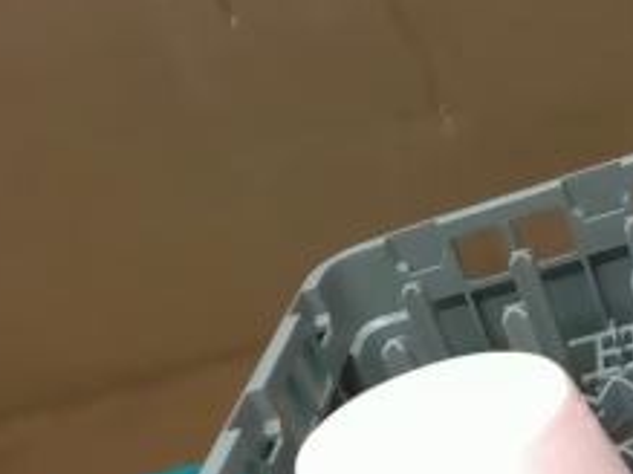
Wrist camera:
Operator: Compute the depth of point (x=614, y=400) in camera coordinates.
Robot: around 39.7 cm
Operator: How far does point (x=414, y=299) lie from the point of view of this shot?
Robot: around 48.7 cm
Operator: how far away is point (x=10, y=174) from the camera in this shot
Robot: around 71.5 cm
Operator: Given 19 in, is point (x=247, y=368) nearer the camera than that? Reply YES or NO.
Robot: NO
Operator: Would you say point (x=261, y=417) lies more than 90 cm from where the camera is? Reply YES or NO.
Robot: NO
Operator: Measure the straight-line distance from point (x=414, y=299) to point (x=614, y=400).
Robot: around 12.6 cm
